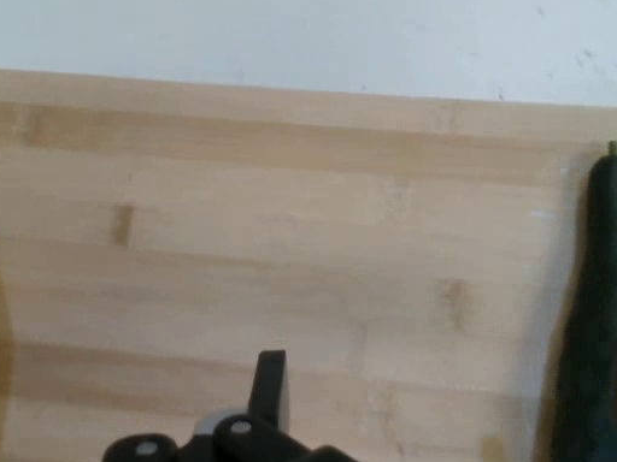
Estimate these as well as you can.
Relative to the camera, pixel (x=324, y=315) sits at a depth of 306 millimeters.
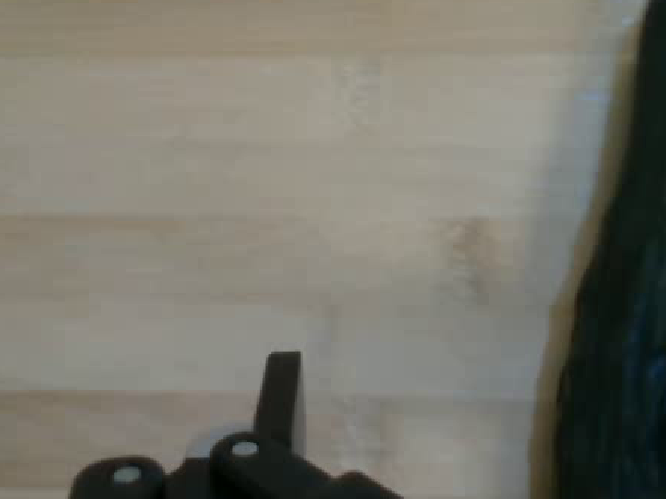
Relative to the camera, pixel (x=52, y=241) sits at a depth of 250 millimeters.
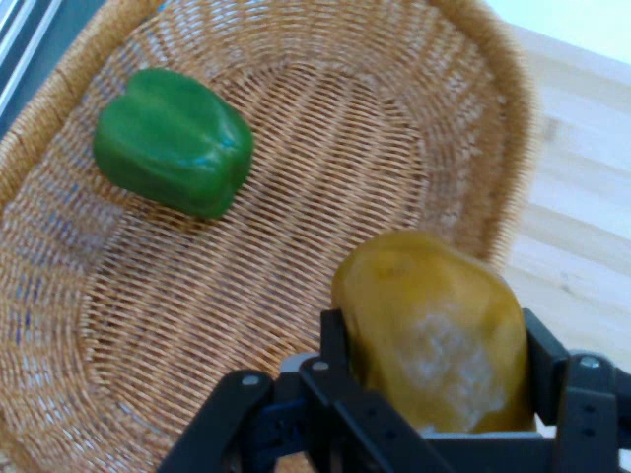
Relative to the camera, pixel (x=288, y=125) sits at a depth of 396 millimeters.
